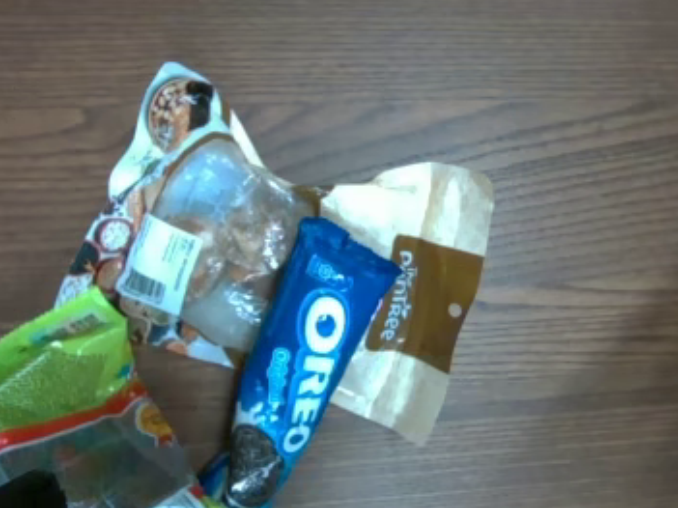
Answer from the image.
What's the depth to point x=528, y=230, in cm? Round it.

40 cm

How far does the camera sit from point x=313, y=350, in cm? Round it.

32 cm

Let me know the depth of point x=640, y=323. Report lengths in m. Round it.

0.40 m

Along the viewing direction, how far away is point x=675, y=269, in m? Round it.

0.40 m

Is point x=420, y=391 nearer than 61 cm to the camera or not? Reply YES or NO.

YES

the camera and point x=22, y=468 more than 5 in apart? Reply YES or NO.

YES

